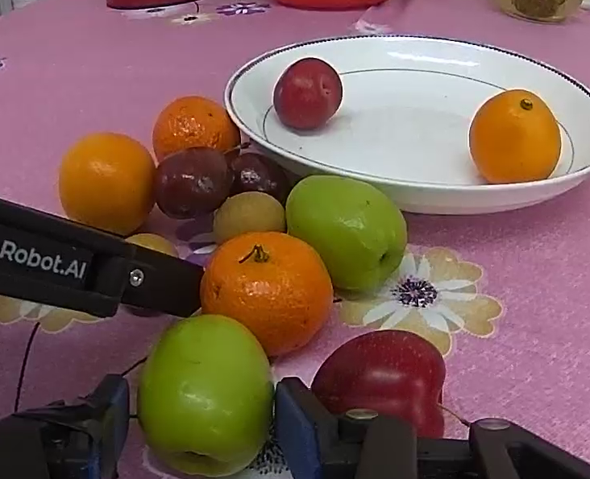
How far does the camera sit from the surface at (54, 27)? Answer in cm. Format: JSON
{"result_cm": 57.5}
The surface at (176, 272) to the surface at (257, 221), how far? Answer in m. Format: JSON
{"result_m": 0.062}
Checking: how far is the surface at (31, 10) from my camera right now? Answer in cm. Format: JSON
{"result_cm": 67.1}
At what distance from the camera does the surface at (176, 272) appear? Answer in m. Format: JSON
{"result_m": 0.165}
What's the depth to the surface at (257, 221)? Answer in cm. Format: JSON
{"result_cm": 22.2}
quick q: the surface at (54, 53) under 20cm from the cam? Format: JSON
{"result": false}
